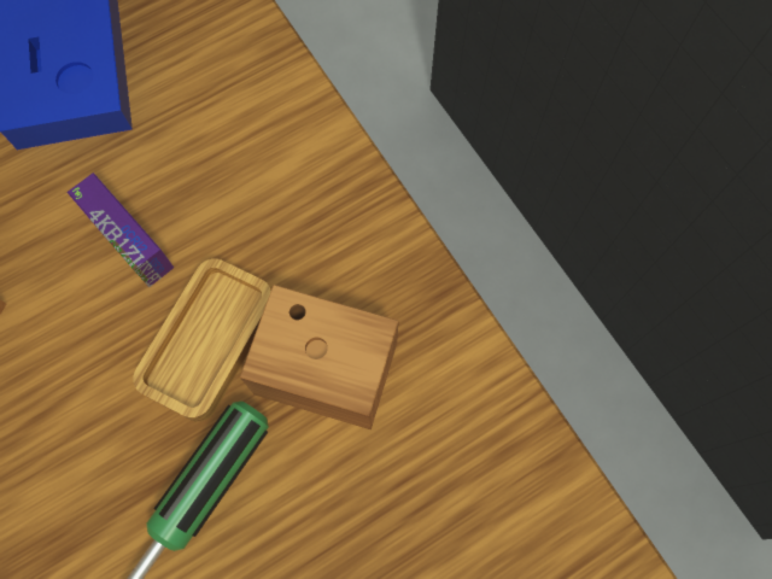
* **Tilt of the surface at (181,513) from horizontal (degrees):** 7°
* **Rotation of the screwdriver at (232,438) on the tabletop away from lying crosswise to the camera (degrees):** 57°
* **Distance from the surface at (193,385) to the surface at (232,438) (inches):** 1.6 in
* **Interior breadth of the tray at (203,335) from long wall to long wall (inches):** 1.3 in
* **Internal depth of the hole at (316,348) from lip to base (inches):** 0.2 in
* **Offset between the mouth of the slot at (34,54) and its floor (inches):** 0.4 in
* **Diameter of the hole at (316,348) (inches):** 0.4 in
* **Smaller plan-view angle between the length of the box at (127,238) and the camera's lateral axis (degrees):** 48°
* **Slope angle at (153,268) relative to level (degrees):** 90°
